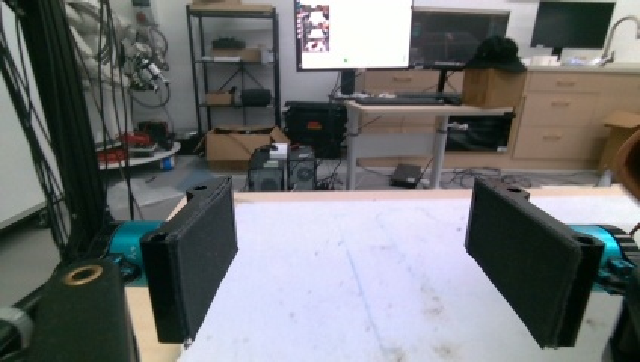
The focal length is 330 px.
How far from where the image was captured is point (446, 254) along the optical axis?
1.130 feet

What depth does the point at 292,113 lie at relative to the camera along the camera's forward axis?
2938 millimetres

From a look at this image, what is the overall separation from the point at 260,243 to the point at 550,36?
3.607m

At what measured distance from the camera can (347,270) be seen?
0.313 m

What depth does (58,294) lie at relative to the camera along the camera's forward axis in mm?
55

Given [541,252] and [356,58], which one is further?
[356,58]

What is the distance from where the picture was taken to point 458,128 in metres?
2.882

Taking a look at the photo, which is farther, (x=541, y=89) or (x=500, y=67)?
(x=541, y=89)

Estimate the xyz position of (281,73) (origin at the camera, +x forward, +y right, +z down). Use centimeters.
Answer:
(319.5, -37.7, -105.4)

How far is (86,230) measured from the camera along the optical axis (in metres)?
1.029

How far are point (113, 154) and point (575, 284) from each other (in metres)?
2.830

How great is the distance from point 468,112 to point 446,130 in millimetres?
473

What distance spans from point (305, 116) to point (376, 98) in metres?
1.345

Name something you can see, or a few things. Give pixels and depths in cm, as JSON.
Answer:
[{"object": "monitor", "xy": [355, 33], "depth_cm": 171.1}]

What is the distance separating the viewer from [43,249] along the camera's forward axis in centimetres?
151.2

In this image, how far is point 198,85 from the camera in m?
3.235

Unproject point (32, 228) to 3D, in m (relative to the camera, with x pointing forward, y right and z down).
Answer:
(1.700, -1.505, 0.248)

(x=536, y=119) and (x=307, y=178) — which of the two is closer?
(x=307, y=178)
